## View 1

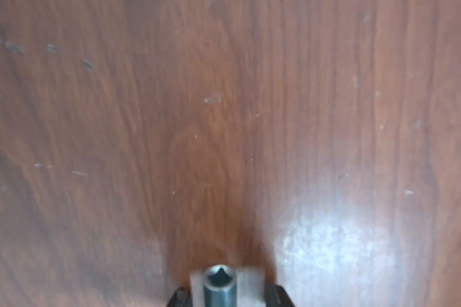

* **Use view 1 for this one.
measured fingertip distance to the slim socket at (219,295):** 0.8 centimeters
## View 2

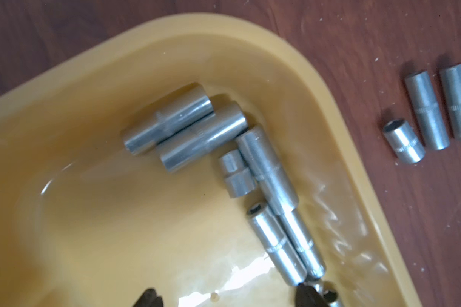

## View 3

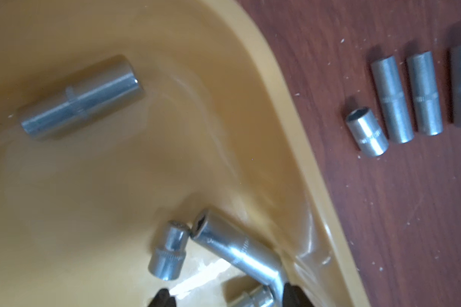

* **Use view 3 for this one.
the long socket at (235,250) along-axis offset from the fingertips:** 3.2 centimeters
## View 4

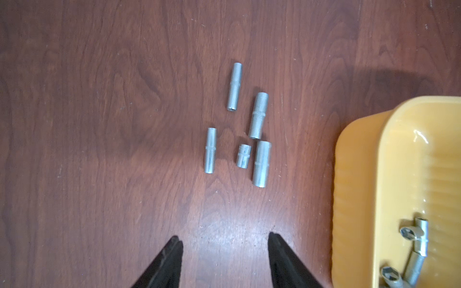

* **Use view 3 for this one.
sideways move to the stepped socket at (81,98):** Left 6.5 centimeters
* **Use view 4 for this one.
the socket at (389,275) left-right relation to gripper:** Right
